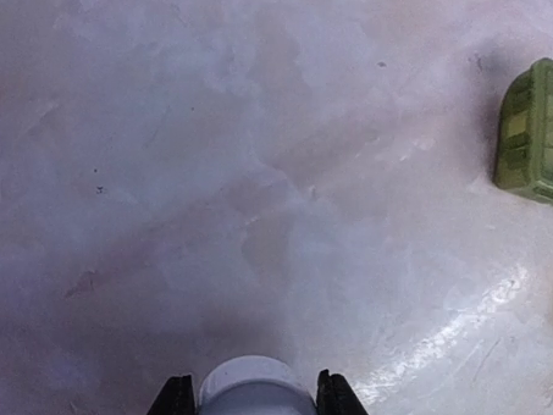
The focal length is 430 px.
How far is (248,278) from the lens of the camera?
0.379ft

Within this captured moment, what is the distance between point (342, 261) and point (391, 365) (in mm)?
36

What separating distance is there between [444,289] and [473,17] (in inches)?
3.64

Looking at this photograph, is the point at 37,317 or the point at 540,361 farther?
the point at 540,361

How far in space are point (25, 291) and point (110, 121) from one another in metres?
0.054

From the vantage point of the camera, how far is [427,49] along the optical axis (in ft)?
0.416

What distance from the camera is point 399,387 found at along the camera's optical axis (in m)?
0.121

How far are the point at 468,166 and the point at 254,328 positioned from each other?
0.266 ft

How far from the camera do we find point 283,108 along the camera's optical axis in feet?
0.391

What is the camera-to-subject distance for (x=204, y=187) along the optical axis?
115 mm

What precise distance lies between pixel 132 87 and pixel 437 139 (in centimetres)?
9.2

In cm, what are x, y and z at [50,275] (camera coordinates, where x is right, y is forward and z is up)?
(-6.2, 10.8, -2.0)

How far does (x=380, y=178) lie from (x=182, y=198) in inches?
2.21

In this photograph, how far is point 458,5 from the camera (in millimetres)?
130

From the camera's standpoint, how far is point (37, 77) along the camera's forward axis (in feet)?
0.357

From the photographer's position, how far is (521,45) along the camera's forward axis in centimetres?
13.3

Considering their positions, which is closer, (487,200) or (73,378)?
(73,378)

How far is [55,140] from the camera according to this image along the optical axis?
0.358 ft

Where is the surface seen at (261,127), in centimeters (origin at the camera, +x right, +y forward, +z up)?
(-0.4, 11.8, 2.2)

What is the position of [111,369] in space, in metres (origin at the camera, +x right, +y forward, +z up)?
(-0.045, 0.109, -0.046)
